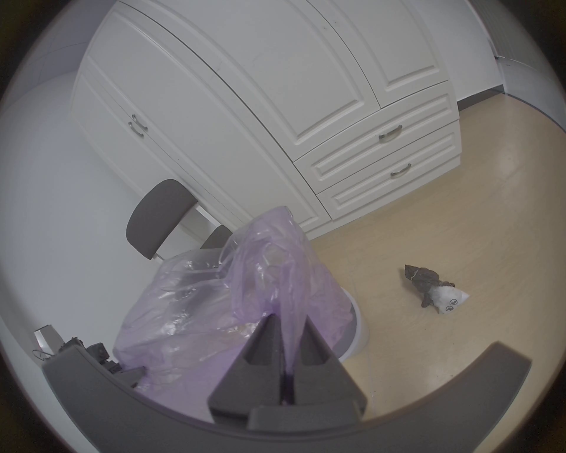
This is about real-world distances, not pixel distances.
The distance of point x=401, y=255 from point x=342, y=241 is about 0.295m.
Subtracting the depth of point x=384, y=328 from that of point x=342, y=241 gives 0.355m.
Of point x=192, y=214 and point x=406, y=139, the shallower in depth is point x=406, y=139.
The distance from the camera to point x=346, y=249 is 0.705m.
The 3D distance between point x=406, y=139 and point x=384, y=328 comes to 0.710m.
